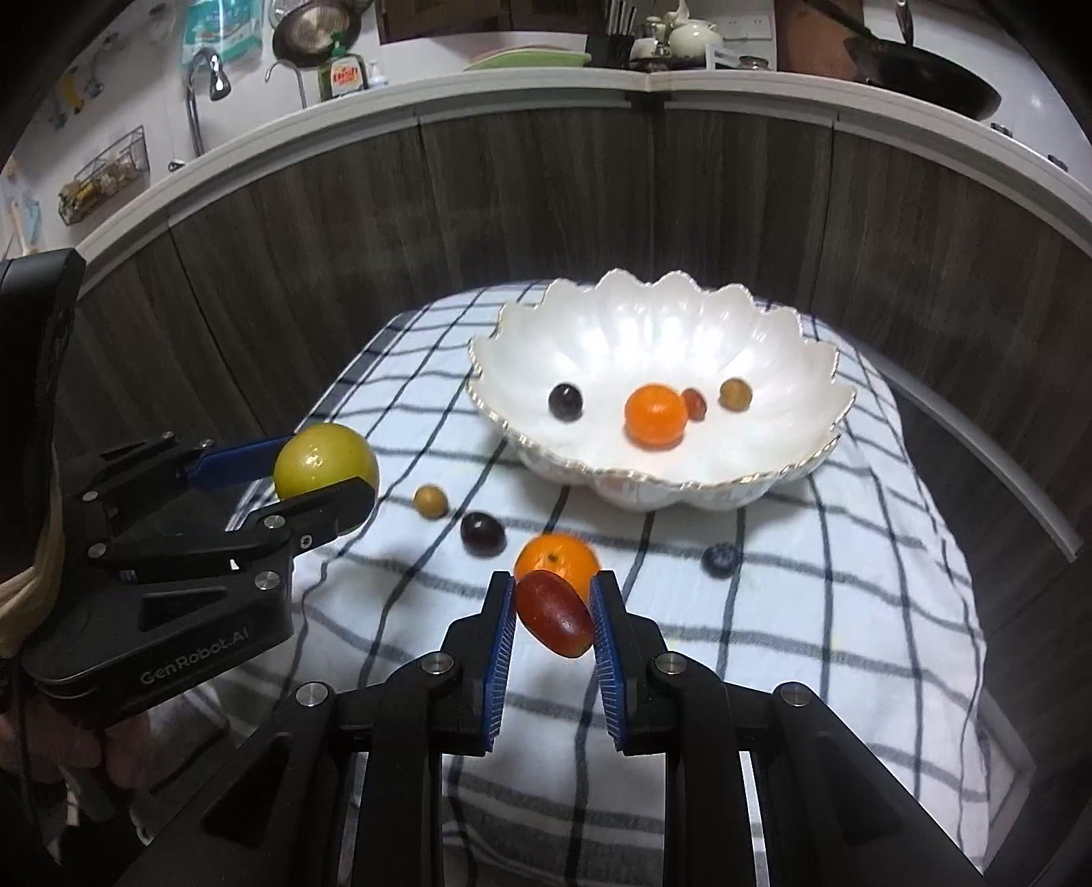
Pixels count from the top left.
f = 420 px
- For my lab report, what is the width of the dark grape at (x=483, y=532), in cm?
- 2.7 centimeters
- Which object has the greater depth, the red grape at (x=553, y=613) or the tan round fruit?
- the tan round fruit
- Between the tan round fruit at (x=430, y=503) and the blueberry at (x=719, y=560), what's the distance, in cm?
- 18.3 centimeters
